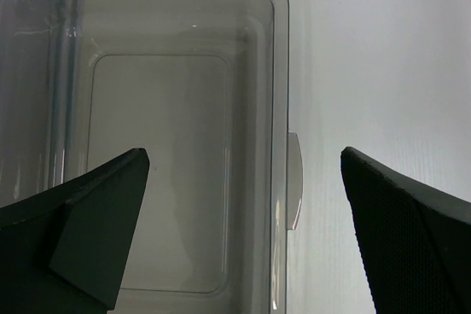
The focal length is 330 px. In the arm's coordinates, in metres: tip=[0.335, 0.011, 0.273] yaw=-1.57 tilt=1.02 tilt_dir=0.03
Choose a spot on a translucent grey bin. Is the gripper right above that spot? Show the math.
Translucent grey bin: pixel (108, 61)
Going straight down, the gripper lands at: (254, 159)
Gap right in the image ≈ -0.187 m
Gap up in the image ≈ 0.125 m
Image right, in the arm's axes = (cos(yaw), sin(yaw)) = (cos(-1.57), sin(-1.57)) = (0.001, -1.000)
Image up, in the arm's axes = (-sin(yaw), cos(yaw)) = (1.000, 0.001)
Move = gap right * image right + gap up * image up = -0.187 * (0.001, -1.000) + 0.125 * (1.000, 0.001) = (0.125, 0.187) m
New position = tip + move = (0.335, 0.011) + (0.125, 0.187) = (0.460, 0.198) m
Distance to move = sqrt(0.125^2 + 0.187^2) = 0.225 m
Lined up (within 0.02 m)? 0.225 >= 0.02, so no
